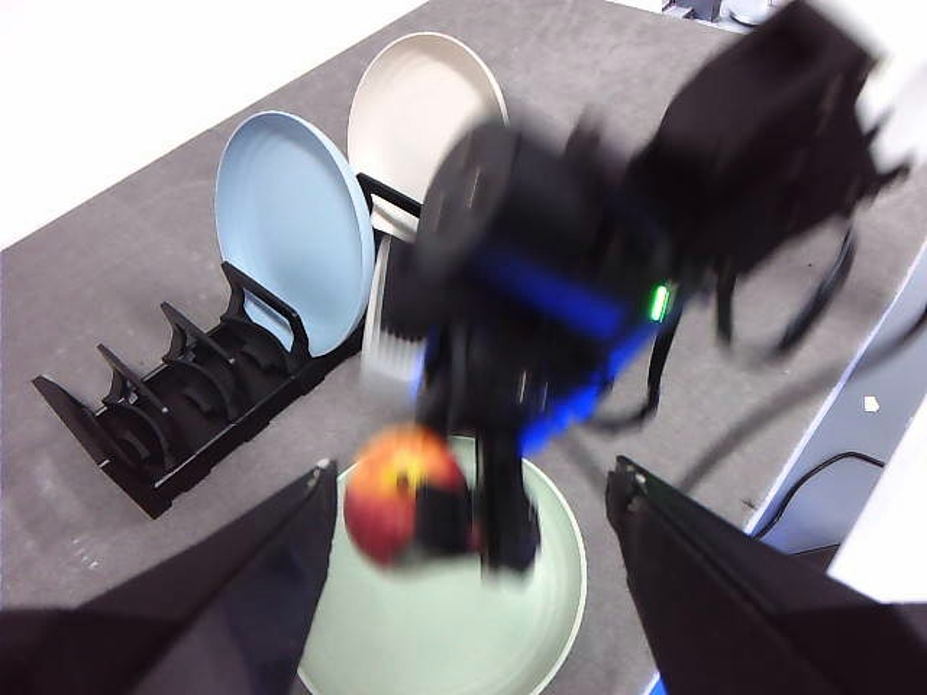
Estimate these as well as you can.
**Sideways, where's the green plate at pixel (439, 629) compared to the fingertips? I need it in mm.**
About 23 millimeters to the left, I think.

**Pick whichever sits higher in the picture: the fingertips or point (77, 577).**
The fingertips are higher in the picture.

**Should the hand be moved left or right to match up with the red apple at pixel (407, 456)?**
Left!

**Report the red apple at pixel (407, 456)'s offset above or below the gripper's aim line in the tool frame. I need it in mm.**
It's 55 millimeters down in the gripper's frame.

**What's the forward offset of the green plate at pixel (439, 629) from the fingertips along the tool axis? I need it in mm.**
The green plate at pixel (439, 629): 225 millimeters.

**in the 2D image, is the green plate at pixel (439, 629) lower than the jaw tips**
Yes.

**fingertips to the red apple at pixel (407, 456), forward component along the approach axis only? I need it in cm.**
Still 10.6 centimeters.

